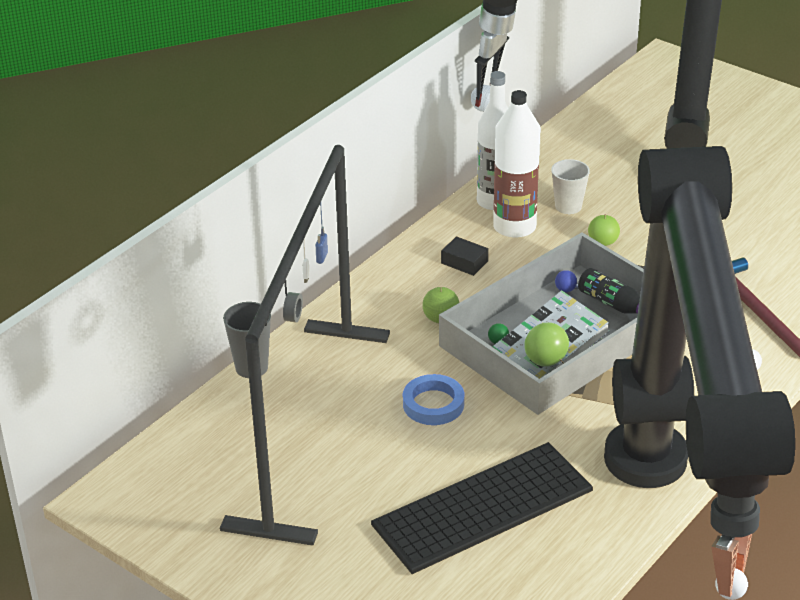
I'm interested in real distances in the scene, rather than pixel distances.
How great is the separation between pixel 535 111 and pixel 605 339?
3.026ft

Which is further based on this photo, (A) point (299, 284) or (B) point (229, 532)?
(A) point (299, 284)

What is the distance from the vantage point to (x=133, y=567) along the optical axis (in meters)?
2.755

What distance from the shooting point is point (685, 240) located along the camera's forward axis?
2.372 metres

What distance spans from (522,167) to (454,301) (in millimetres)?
329

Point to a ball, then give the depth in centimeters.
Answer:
[566,281], 325.6 centimeters

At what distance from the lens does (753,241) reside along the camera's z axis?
3412 mm

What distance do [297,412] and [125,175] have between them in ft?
6.071

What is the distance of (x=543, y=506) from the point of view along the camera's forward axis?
2.819 meters

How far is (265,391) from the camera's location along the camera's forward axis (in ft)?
10.095

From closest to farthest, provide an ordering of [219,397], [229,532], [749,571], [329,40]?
[229,532], [219,397], [749,571], [329,40]

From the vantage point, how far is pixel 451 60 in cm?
346.2

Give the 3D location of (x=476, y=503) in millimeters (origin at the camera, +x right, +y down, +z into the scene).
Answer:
(127, 339, 2822)

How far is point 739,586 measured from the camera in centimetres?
229.7

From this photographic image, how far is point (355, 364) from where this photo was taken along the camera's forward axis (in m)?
3.132

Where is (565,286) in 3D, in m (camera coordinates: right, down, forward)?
(0.318, -0.026, 3.259)

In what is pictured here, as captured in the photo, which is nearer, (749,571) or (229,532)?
(229,532)

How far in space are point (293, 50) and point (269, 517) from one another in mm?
2708
